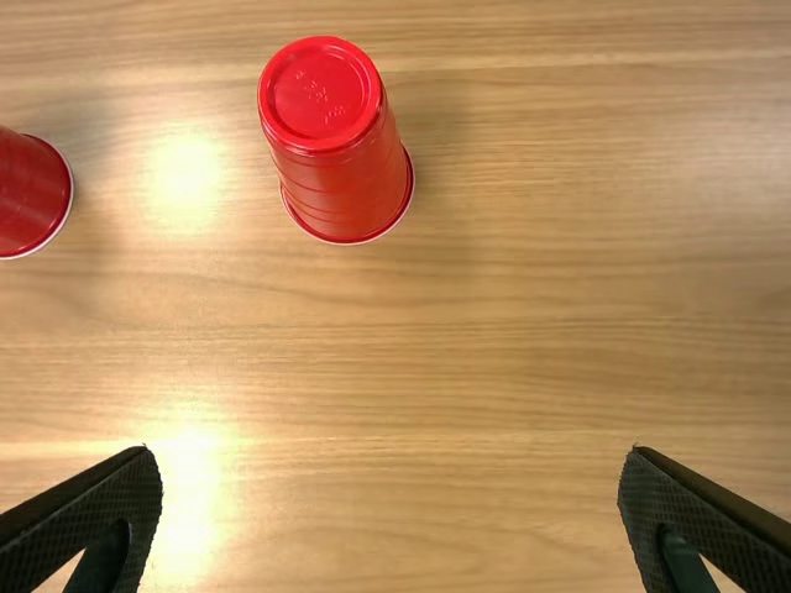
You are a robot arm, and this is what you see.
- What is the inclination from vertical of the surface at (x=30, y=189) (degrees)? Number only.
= 12
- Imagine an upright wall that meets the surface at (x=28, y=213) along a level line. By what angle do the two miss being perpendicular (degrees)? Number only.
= 78
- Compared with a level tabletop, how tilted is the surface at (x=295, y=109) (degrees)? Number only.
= 2
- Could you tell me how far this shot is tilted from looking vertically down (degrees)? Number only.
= 8
